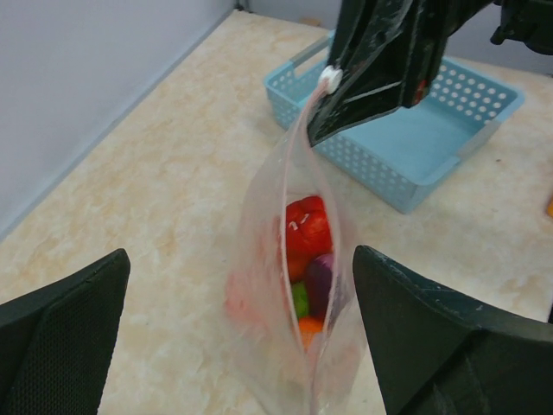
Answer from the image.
**If the end effector travels 6.8 centimeters straight along where it's pointed, does it stop short of the tiny white slider @ (332, 73)?**
Yes

**The tiny white slider @ (332, 73): left or right of the hand?**
right

